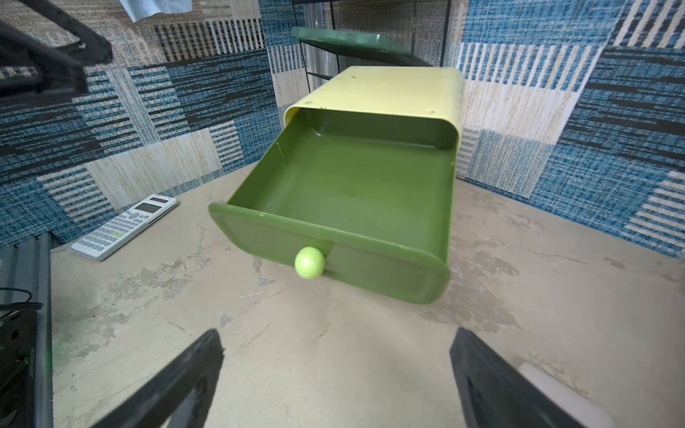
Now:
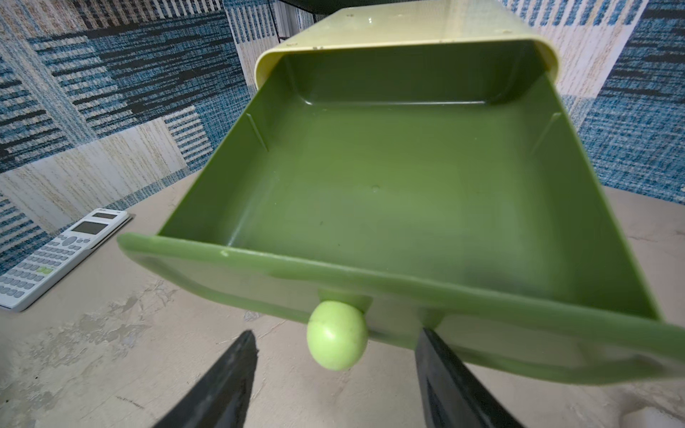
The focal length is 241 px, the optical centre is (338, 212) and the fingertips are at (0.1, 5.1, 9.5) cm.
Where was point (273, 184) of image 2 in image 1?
[286, 189]
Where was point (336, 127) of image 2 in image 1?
[332, 156]
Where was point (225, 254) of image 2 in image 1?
[262, 215]
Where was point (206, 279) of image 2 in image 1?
[244, 237]
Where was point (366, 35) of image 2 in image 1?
[355, 101]
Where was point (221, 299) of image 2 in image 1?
[251, 251]
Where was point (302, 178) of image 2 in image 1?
[305, 187]
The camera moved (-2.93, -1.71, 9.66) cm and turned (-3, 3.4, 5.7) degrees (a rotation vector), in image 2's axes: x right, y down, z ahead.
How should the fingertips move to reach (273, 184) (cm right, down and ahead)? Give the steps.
Match in image 1: (286, 189)
Lens distortion: small
Without the rotation = (286, 189) rotated by (3, -3.4, -5.7) degrees = (268, 182)
Parallax in x = 268 - 273 = -5 px, too small to triangulate
Estimated depth ≈ 18.0 cm
Right of the camera ≈ -4.8 cm
Down from the camera ≈ -1.9 cm
From the fingertips = (right, down, depth) - fingertips = (-4.8, -1.9, 18.0) - (0.1, 5.1, 9.5) = (-4.9, -7.0, 8.5) cm
Is that point where the fingertips would close? no
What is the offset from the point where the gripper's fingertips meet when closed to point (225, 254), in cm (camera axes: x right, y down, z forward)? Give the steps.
Match in image 1: (262, 215)
Lens distortion: small
Without the rotation = (262, 215) rotated by (3, -3.4, -5.7) degrees = (246, 211)
Parallax in y = 211 - 254 = -43 px
Pixels from centre = 211 - 212 = -1 px
Depth = (focal length × move down - pixels from centre × move ahead) / parallax = (241 × (-1.71) - (-1) × 9.66) / (-43) = (-412.11 - (-9.66)) / (-43) = -402.45 / (-43) = 9.4 cm
Right of the camera = (x - centre x) × depth / focal length = (225 - 338) × 9.4 / 241 = -4.4 cm
Down from the camera = (y - centre y) × depth / focal length = (254 - 212) × 9.4 / 241 = 1.6 cm
From the fingertips = (right, down, depth) - fingertips = (-4.4, 1.6, 9.4) - (0.1, 5.1, 9.5) = (-4.5, -3.5, -0.1) cm
Is that point where the fingertips would close? no
